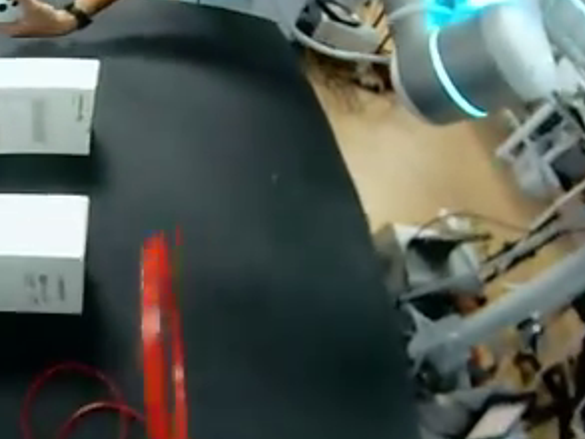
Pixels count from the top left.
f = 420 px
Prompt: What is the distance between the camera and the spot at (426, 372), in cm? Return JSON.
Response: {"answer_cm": 123.2}

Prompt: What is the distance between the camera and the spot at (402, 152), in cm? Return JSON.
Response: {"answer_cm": 245.9}

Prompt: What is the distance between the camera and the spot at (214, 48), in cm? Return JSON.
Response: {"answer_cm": 76.1}

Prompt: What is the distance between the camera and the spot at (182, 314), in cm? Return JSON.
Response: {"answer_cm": 41.4}

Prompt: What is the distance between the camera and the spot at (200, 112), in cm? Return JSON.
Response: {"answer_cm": 62.1}

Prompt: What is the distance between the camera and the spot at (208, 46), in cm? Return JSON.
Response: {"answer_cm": 75.6}

